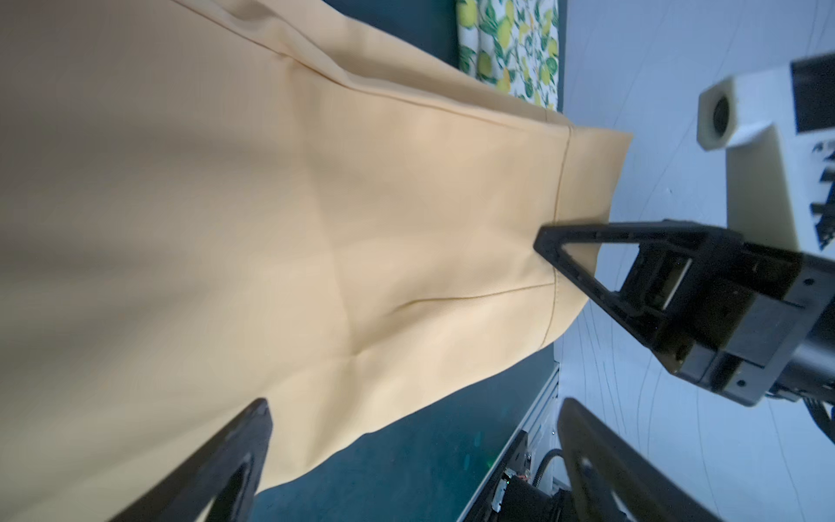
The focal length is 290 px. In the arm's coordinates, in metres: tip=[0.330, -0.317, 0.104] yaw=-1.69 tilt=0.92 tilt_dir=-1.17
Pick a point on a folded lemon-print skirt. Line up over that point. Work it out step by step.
Folded lemon-print skirt: at (510, 45)
Where the gripper would land: (283, 351)
Offset right in the picture ≈ 0.185 m
Offset up in the picture ≈ 0.208 m
Picture right, in the arm's axes = (cos(yaw), sin(yaw)) = (cos(-1.69), sin(-1.69)) = (-0.119, -0.993)
Picture up, in the arm's axes = (-sin(yaw), cos(yaw)) = (0.993, -0.119)
Move = offset right × picture right + offset up × picture up = 0.185 × (-0.119, -0.993) + 0.208 × (0.993, -0.119) = (0.185, -0.208) m
New position = tip + move = (0.330, -0.317) + (0.185, -0.208) = (0.515, -0.525) m
Distance to move = √(0.185² + (-0.208)²) = 0.278 m
Lined up before moving (within 0.02 m)? 0.278 ≥ 0.02, so no
